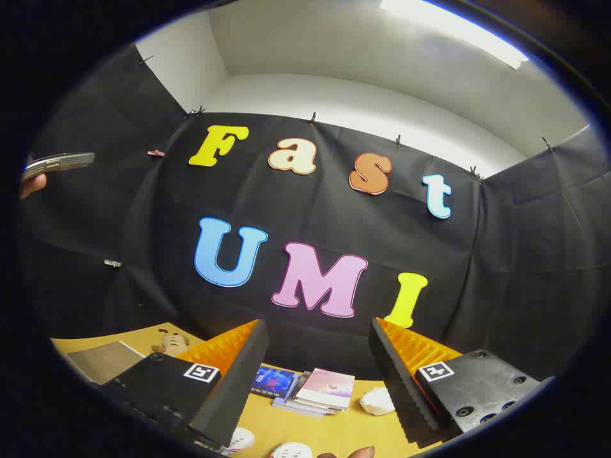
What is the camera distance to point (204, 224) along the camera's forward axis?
96.8 centimetres

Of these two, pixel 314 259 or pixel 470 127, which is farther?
pixel 470 127

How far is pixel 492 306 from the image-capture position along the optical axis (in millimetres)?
594

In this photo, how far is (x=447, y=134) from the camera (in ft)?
3.65

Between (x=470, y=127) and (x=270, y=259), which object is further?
(x=470, y=127)

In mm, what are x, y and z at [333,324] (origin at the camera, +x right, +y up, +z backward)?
(112, -467, -805)

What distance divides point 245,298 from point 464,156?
1.65 m

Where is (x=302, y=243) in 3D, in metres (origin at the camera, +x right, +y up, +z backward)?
(-0.013, -0.074, -0.904)

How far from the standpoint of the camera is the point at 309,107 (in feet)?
4.02

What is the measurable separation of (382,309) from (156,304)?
121.9 cm

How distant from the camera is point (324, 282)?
0.85 m

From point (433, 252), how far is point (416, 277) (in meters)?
0.16

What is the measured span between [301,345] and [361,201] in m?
0.80

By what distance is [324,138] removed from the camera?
105.1cm

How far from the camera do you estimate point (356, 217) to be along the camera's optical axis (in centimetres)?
91.3

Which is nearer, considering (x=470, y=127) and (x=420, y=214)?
(x=420, y=214)

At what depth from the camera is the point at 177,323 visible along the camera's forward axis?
2.925ft
